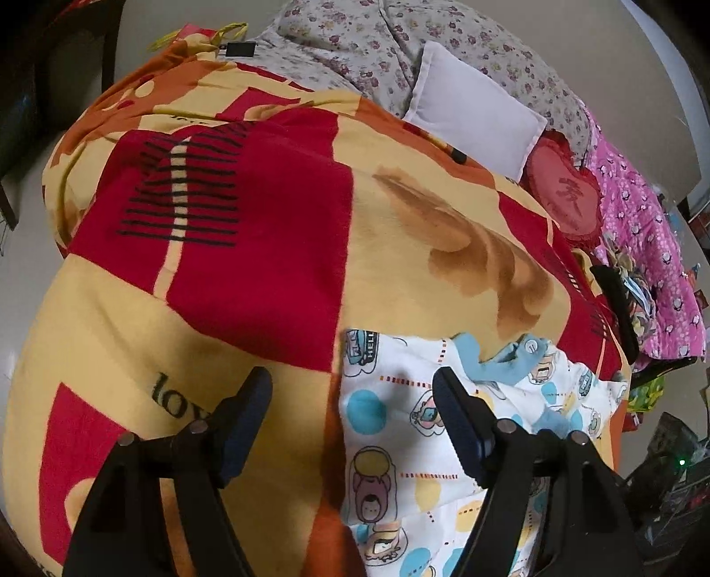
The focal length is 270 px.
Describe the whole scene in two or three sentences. A bed or similar surface is covered with a large patterned blanket in yellow, red and orange, with a white printed cloth lying on top near the front. Pillows, a red heart-shaped cushion and floral and pink fabrics sit toward the back. Two pairs of black gripper fingers reach in from the bottom of the view.
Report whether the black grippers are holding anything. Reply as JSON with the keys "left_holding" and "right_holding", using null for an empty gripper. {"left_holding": null, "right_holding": null}
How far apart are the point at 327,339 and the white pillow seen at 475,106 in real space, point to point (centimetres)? roughly 64.7 cm
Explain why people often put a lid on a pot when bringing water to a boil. A lid traps heat and steam, so the water boils sooner and less energy is used.
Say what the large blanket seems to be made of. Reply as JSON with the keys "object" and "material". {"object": "large blanket", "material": "soft fabric"}
